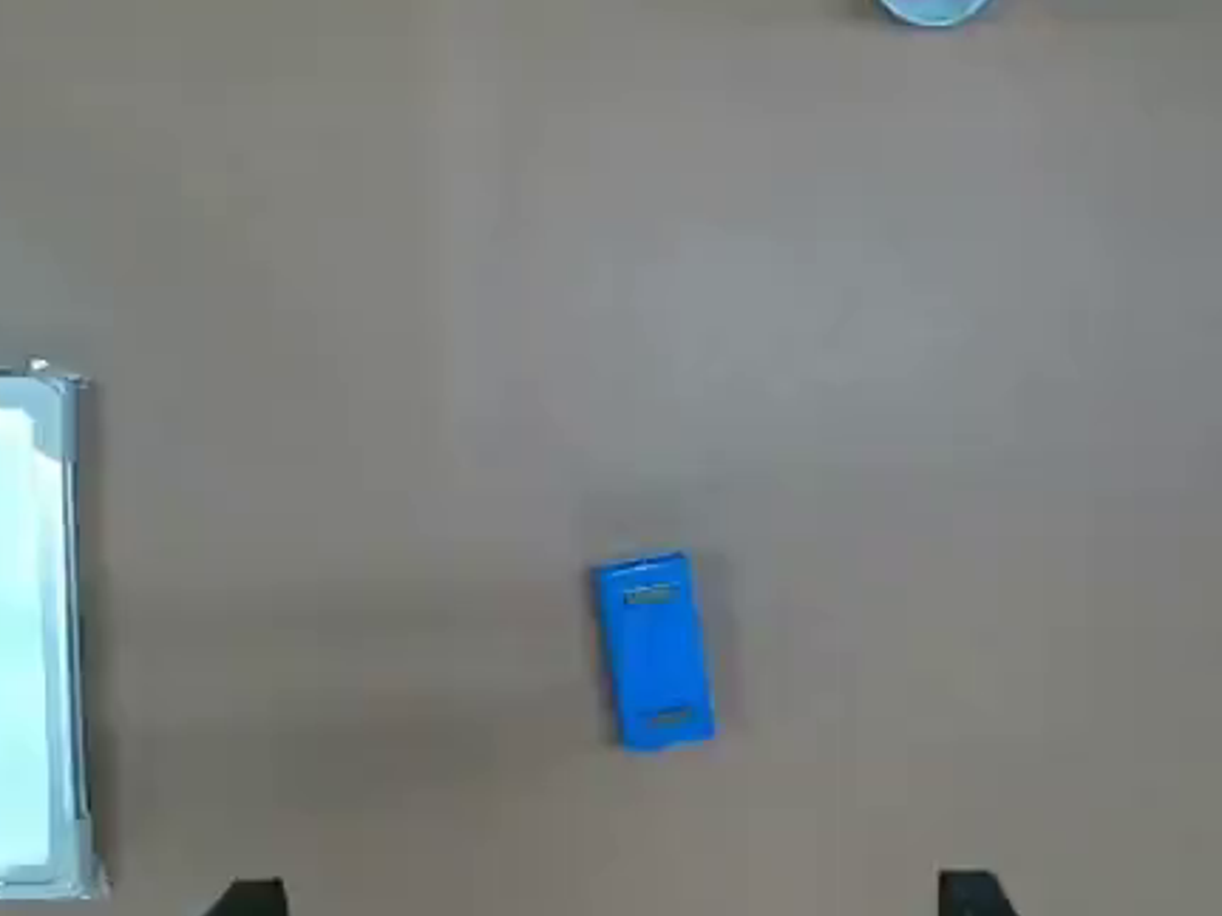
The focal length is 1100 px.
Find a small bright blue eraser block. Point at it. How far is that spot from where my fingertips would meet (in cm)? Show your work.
Where the fingertips would meet: at (624, 880), depth ≈ 15.6 cm
Small bright blue eraser block: at (645, 596), depth ≈ 62.3 cm
Ahead = object depth - fingertip depth = 62.3 - 15.6 = 46.7 cm
Right of the fingertips ≈ -1.4 cm
Down from the fingertips ≈ 0.3 cm
Distance = √(ahead² + right² + down²) = √(46.7² + (-1.4)² + 0.3²) = 46.7 cm
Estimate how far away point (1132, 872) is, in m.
0.696
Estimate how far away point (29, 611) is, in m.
0.613
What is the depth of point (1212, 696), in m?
0.695
